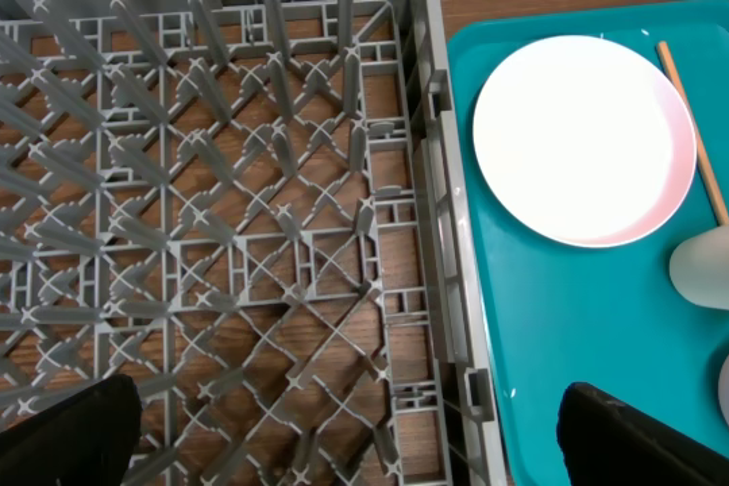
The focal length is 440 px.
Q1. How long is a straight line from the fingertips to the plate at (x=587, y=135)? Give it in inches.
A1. The gap is 14.7 in.

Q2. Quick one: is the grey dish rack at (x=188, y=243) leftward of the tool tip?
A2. Yes.

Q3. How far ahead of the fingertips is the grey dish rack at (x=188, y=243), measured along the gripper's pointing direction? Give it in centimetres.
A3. Approximately 23.9 cm.

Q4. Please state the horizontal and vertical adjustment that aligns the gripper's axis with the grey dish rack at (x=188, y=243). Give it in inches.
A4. It's 5.0 in to the left and 3.1 in down.

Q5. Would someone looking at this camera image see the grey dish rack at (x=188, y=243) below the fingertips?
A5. No.

